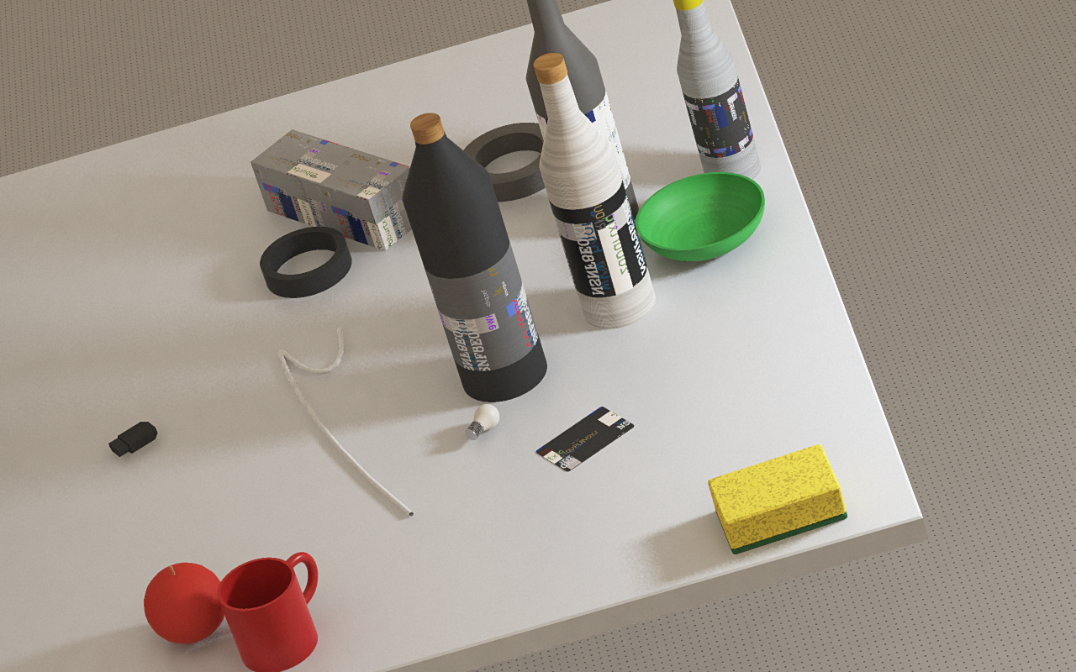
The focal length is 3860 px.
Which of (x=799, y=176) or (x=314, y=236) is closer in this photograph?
(x=314, y=236)

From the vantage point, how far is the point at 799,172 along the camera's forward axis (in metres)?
5.65

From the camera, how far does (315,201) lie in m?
4.15

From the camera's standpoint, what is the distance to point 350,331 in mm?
4011

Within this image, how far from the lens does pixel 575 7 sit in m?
6.18

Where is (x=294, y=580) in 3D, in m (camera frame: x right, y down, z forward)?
(-0.225, 0.226, 3.567)

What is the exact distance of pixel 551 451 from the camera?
147.93 inches

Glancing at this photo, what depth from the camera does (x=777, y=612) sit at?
4865mm

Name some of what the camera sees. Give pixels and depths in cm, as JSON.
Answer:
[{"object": "bowl", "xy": [701, 216], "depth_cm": 401.3}, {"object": "bottle", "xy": [714, 96], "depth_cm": 398.3}]

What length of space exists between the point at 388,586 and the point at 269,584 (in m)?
0.12

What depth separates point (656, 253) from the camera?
156.99 inches

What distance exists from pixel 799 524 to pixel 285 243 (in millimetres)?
821

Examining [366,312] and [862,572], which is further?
[862,572]

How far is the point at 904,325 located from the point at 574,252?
150.6cm

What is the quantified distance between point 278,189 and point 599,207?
51.1 centimetres

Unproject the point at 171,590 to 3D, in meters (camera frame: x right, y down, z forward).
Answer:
(-0.343, 0.238, 3.615)

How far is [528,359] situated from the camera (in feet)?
12.57

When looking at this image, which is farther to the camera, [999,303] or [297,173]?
[999,303]
